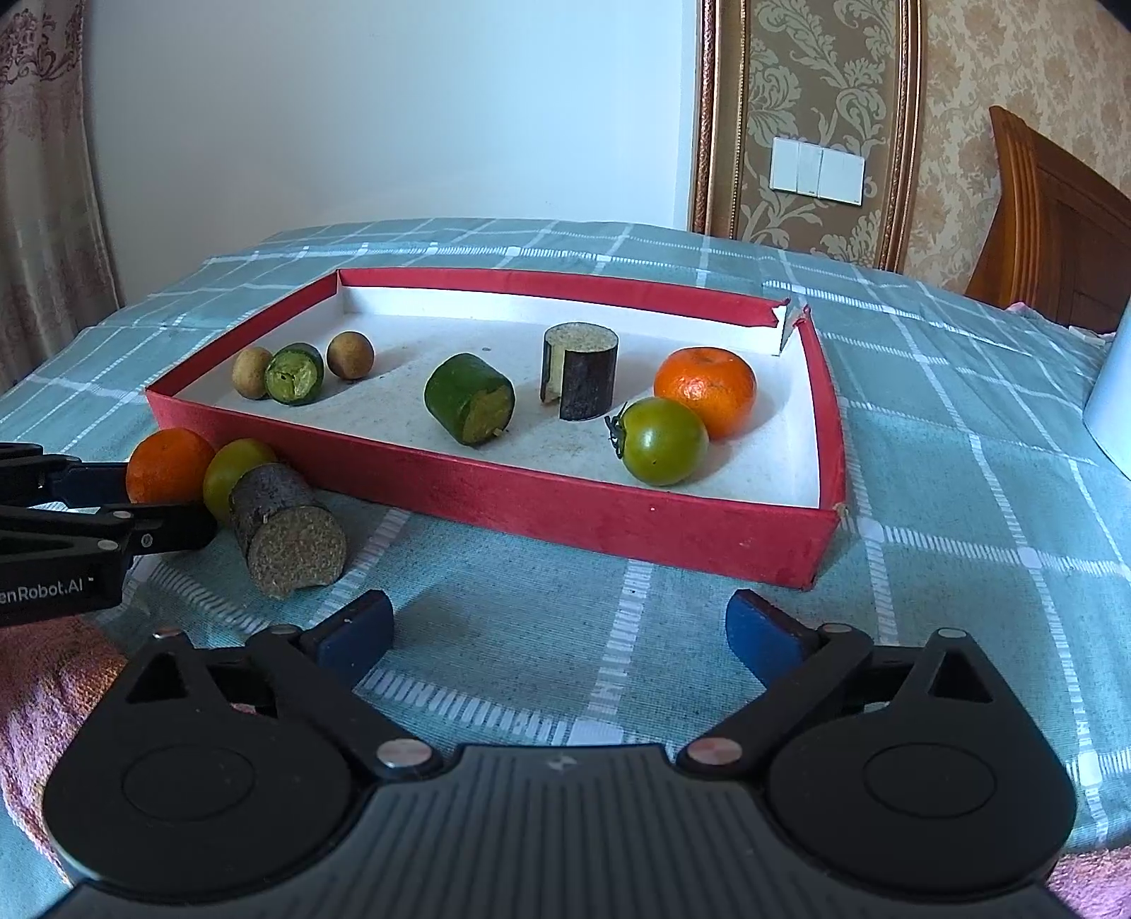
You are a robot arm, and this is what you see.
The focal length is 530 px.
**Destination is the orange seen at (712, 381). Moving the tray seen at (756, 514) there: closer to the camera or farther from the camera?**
Farther.

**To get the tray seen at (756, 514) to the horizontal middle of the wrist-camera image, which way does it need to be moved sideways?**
Left.

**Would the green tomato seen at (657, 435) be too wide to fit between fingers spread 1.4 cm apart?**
Yes.

